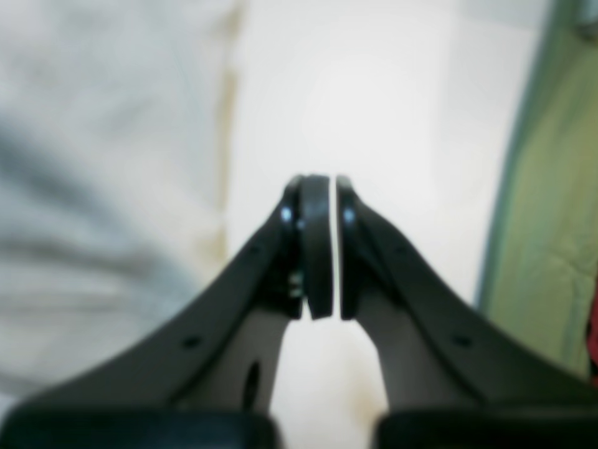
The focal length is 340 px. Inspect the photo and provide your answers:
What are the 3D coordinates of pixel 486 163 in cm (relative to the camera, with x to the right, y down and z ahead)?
(17.5, -5.7, 30.3)

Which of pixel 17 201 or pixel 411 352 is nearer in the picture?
pixel 411 352

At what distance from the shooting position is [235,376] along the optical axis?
65mm

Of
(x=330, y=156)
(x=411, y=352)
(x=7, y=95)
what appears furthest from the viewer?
(x=330, y=156)

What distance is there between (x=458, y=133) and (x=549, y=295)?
199 millimetres

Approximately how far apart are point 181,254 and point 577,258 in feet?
1.301

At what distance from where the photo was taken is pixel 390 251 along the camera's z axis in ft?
0.272

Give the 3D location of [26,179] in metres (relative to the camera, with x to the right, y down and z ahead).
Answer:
(-0.133, -0.022, 0.180)

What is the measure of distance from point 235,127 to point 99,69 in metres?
0.074

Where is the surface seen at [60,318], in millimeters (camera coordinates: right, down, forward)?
(-121, 48, 185)

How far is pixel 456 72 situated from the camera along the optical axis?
28.6cm

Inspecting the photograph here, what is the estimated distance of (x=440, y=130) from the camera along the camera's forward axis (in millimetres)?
281

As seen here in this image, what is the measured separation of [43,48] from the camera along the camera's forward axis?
180mm

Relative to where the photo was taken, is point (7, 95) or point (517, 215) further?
point (517, 215)

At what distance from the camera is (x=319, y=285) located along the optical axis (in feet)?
0.327

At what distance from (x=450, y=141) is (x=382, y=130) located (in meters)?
0.071

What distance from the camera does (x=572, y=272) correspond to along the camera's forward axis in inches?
13.45

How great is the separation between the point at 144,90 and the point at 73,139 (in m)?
0.045

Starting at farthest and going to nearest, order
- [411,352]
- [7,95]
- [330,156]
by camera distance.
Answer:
[330,156] → [7,95] → [411,352]

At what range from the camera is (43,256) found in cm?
18.3

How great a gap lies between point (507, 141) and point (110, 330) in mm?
353

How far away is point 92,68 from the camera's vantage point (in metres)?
0.189

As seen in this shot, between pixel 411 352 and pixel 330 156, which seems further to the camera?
pixel 330 156
